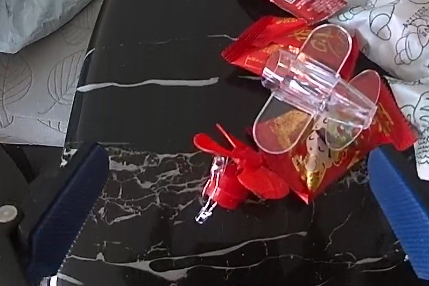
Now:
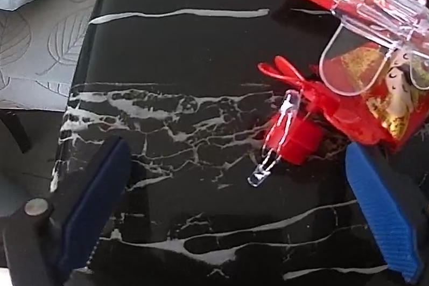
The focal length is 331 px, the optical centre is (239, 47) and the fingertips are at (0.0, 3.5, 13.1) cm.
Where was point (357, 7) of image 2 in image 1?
[280, 82]
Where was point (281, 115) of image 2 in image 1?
[212, 174]
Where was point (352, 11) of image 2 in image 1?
[278, 85]
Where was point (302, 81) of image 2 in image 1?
[234, 145]
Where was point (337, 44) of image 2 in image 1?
[268, 111]
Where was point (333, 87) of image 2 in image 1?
[263, 146]
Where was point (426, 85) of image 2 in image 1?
[340, 146]
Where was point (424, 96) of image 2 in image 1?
[345, 152]
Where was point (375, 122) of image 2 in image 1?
[296, 175]
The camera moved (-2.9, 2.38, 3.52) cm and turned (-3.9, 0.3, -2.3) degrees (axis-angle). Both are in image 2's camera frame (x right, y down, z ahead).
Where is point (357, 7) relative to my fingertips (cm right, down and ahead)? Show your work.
Same point in image 1: (280, 82)
Lens distortion: small
Corrected for the turn = (280, 82) rotated by (3.9, -0.3, 2.3) degrees = (277, 61)
Shift in x = 277 - 357 = -80 px
Pixels from centre = 277 - 239 = 38 px
Depth = (focal length * move right - pixels from centre * move ahead) / shift = (331 * (-2.9) - 38 * 3.52) / (-80) = (-959.9 - 133.76) / (-80) = -1093.66 / (-80) = 13.7 cm
Right of the camera ~ 5.1 cm
Down from the camera ~ -1.7 cm
From the fingertips = (right, down, depth) - fingertips = (5.1, -1.7, 13.7) - (0.0, 3.5, 13.1) = (5.1, -5.2, 0.6) cm
Is that point where the fingertips would close? no
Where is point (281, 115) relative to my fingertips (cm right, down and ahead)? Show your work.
Same point in image 1: (212, 174)
Lens distortion: small
Corrected for the turn = (212, 174) rotated by (3.9, -0.3, 2.3) degrees = (206, 148)
Shift in x = 206 - 281 = -75 px
Pixels from centre = 206 - 239 = -33 px
Depth = (focal length * move right - pixels from centre * move ahead) / shift = (331 * (-2.9) - (-33) * 3.52) / (-75) = (-959.9 - (-116.16)) / (-75) = -843.74 / (-75) = 11.2 cm
Right of the camera = (x - centre x) * depth / focal length = (281 - 239) * 11.2 / 331 = 1.4 cm
Down from the camera = (y - centre y) * depth / focal length = (115 - 47) * 11.2 / 331 = 2.3 cm
From the fingertips = (right, down, depth) - fingertips = (1.4, 2.3, 11.2) - (0.0, 3.5, 13.1) = (1.4, -1.2, -1.9) cm
Is that point where the fingertips would close? maybe
